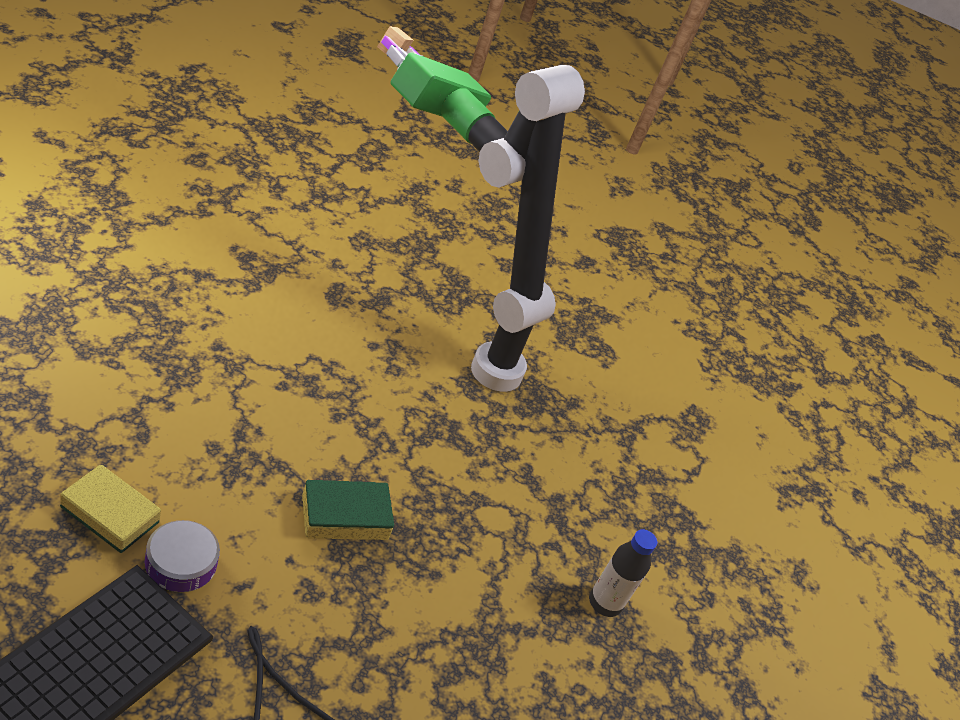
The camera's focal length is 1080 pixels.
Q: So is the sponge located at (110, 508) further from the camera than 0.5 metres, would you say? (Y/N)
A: Y.
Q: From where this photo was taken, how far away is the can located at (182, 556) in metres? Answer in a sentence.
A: It's 1.28 metres away.
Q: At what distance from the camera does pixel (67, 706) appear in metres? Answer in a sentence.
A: Its depth is about 1.14 metres.
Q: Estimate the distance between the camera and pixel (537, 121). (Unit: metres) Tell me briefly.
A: Maybe 1.45 metres.
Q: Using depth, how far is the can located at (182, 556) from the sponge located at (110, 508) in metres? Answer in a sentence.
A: It's about 0.11 metres.
